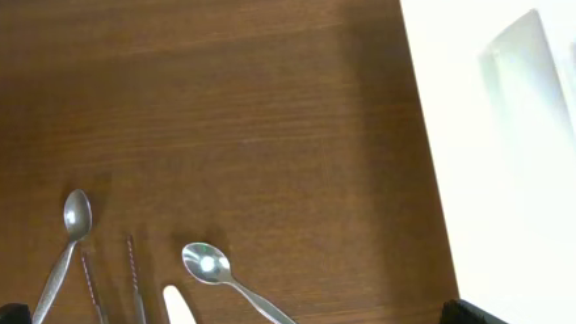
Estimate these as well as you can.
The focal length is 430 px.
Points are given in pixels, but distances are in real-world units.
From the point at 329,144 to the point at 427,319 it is 15 centimeters.
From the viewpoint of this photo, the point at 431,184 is 34 centimeters away.
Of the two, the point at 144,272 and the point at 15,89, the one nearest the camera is the point at 144,272.
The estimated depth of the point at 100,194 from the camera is 35 centimeters.
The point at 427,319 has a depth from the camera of 31 centimeters.
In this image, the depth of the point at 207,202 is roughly 35 centimeters.
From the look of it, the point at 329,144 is 35 centimeters from the camera.
